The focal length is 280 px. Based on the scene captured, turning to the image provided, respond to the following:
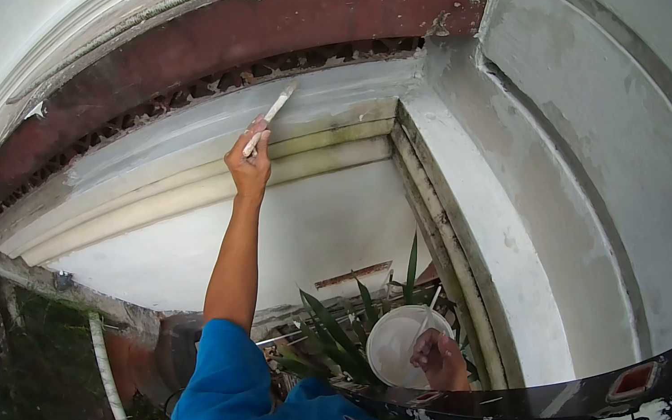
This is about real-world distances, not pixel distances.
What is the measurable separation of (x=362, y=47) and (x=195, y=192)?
580 mm

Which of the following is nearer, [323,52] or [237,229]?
[237,229]

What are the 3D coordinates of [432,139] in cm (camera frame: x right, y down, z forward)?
(19.3, -14.0, 51.4)

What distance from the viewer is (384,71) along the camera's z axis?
1.872ft

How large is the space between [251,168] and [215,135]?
0.723ft

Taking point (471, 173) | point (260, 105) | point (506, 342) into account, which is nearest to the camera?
point (506, 342)

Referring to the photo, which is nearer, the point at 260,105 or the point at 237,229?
the point at 237,229

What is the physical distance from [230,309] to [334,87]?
49.1cm

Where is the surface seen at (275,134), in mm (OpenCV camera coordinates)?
(-134, -169, 590)

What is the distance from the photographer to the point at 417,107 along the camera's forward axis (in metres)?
0.559

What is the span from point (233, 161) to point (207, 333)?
0.260 m

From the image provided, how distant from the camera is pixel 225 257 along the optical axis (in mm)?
408

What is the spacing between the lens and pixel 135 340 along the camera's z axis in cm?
136.9

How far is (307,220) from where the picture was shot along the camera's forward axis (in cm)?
112.2

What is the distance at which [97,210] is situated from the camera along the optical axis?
0.601 meters

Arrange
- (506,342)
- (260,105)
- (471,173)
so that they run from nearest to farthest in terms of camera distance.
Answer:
(506,342) < (471,173) < (260,105)

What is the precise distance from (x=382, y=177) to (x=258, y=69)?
0.570 meters

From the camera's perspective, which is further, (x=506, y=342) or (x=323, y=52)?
(x=323, y=52)

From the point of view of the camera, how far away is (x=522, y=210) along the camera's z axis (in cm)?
40.3

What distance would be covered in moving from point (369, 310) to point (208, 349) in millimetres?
737

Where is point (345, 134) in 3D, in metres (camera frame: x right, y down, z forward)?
(0.024, -0.183, 0.652)

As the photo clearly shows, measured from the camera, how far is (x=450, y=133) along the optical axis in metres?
0.514

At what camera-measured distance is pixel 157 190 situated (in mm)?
637
